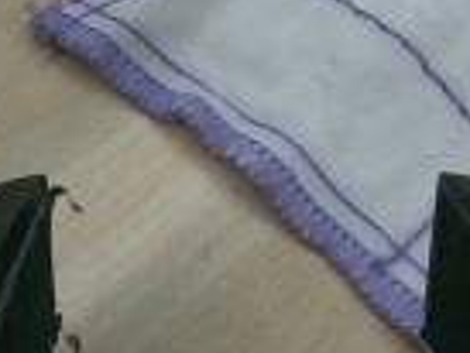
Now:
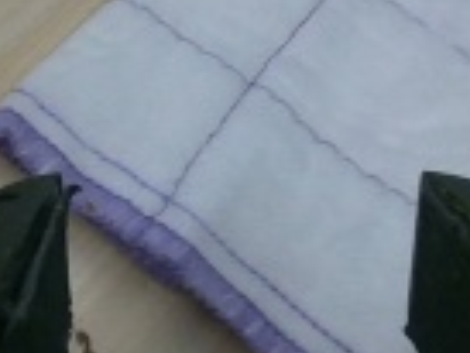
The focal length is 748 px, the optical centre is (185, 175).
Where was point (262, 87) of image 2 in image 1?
out of view
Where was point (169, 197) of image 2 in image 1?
out of view
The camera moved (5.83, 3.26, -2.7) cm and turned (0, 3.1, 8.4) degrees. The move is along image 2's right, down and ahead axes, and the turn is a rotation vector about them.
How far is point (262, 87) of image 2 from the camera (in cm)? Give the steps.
In image 1: out of view, so can't triangulate
Depth by eye ≈ 17.3 cm
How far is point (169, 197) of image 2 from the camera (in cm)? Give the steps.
In image 1: out of view, so can't triangulate
Depth by eye ≈ 15.3 cm
